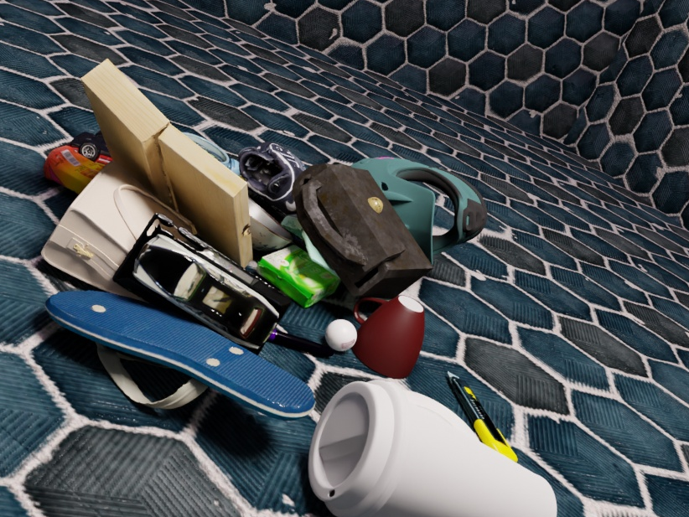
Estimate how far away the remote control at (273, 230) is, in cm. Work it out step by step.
Opposite edges: (248, 205), (302, 244)
True span across the line of sight ≈ 10.9 cm
Span in pixels = √((302 - 248)² + (244 - 205)²) = 67 px
Focal length ≈ 770 px
Depth = focal length · true span / span in pixels = 770 · 10.9 / 67 = 125.3 cm
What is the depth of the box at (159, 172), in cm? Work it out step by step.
Opposite edges: (84, 85), (250, 234)
True span across the line of sight ≈ 29.1 cm
Span in pixels = √((250 - 84)² + (234 - 85)²) = 223 px
Depth = focal length · true span / span in pixels = 770 · 29.1 / 223 = 100.5 cm
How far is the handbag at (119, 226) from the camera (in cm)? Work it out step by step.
Opposite edges: (149, 192), (80, 281)
True span across the line of sight ≈ 13.9 cm
Span in pixels = √((149 - 80)² + (281 - 192)²) = 113 px
Depth = focal length · true span / span in pixels = 770 · 13.9 / 113 = 94.7 cm
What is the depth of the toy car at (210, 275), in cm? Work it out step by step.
Opposite edges: (134, 244), (274, 330)
True span across the line of sight ≈ 18.0 cm
Span in pixels = √((274 - 134)² + (330 - 244)²) = 164 px
Depth = focal length · true span / span in pixels = 770 · 18.0 / 164 = 84.5 cm
